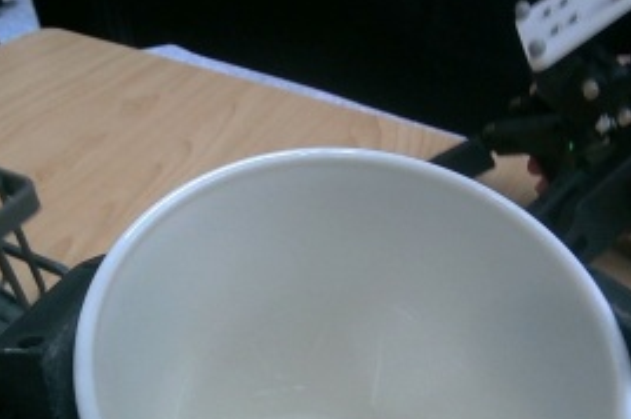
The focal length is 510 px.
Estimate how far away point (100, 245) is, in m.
0.288
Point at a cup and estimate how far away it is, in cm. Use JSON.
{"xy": [349, 363], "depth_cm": 11.3}
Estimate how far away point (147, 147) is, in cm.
35.8
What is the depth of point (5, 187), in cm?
16.3
